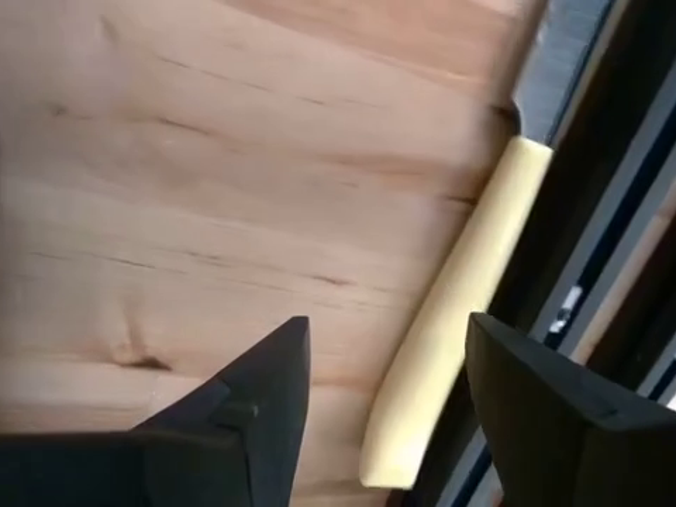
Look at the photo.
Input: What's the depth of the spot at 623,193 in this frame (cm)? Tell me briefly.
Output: Depth: 11.3 cm.
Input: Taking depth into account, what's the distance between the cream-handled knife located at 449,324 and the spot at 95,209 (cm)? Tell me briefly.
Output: About 9.8 cm.
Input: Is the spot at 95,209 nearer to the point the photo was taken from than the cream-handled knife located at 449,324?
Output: yes
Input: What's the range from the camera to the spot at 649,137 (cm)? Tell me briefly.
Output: 10.7 cm from the camera.
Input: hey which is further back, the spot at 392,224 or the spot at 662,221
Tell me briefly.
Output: The spot at 662,221 is the farther one.
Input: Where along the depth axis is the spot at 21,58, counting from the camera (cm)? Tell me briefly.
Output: 8.5 cm.
